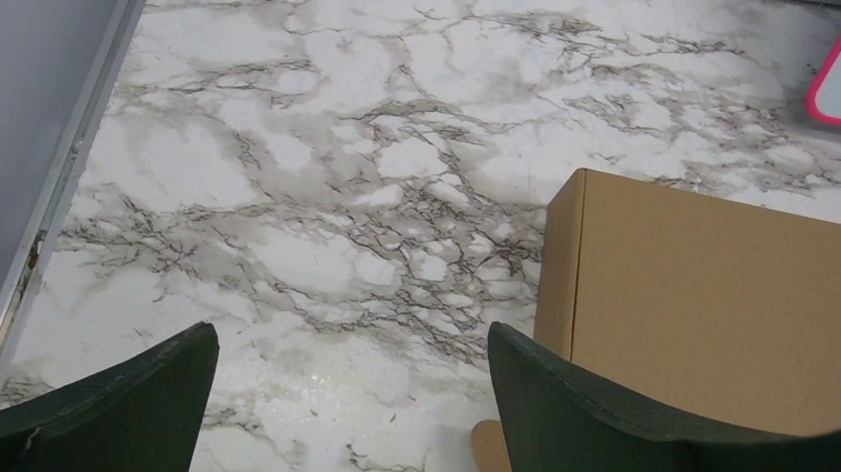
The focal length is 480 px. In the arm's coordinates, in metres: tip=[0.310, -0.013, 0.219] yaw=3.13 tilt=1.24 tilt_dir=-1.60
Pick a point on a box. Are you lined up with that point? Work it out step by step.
Box: pixel (689, 300)
Spot straight below the gripper: (345, 404)
Error right in the image ~ 0.222 m
Error up in the image ~ 0.059 m
Image right, in the arm's axes = (cos(yaw), sin(yaw)) = (cos(3.13), sin(3.13)) = (-1.000, 0.012)
Image up, in the arm's axes = (-sin(yaw), cos(yaw)) = (-0.012, -1.000)
Move = error right * image right + error up * image up = 0.222 * (-1.000, 0.012) + 0.059 * (-0.012, -1.000) = (-0.223, -0.056) m
New position = tip + move = (0.310, -0.013) + (-0.223, -0.056) = (0.087, -0.069) m
Length of the move = sqrt((-0.223)**2 + (-0.056)**2) = 0.230 m
Lined up (within 0.02 m)? 0.230 >= 0.02, so no
